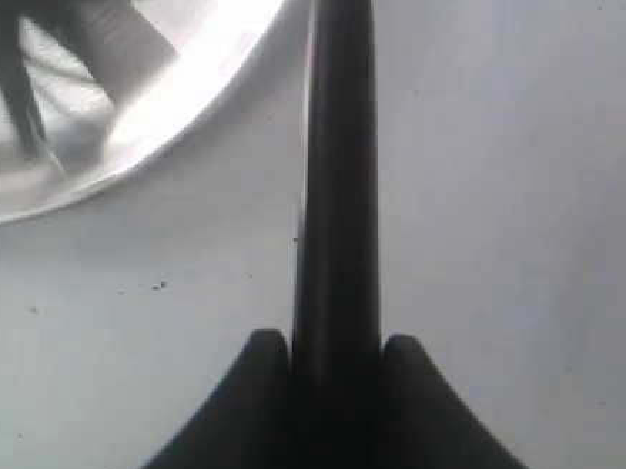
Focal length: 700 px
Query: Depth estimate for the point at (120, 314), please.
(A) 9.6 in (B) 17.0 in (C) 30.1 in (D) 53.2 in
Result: (A)
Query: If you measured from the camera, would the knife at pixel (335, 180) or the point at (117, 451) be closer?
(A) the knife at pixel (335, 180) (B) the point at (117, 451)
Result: (A)
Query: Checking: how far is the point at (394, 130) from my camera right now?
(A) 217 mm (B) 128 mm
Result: (A)
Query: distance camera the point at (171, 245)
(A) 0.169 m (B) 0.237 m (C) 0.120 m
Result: (B)
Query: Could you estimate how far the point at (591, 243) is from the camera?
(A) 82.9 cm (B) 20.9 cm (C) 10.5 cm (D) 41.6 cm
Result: (B)
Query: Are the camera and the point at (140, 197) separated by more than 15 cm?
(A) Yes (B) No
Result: (A)
